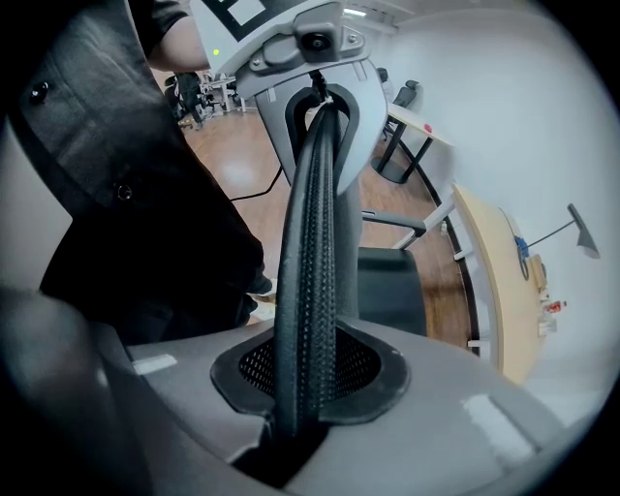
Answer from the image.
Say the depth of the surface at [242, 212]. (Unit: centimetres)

126.3 centimetres

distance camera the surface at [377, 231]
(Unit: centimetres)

135.5 centimetres

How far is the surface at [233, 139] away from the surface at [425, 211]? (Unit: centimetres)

293.3 centimetres

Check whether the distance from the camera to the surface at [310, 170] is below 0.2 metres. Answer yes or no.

yes

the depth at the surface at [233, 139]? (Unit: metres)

1.827 metres

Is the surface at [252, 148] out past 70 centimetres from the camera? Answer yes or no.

yes

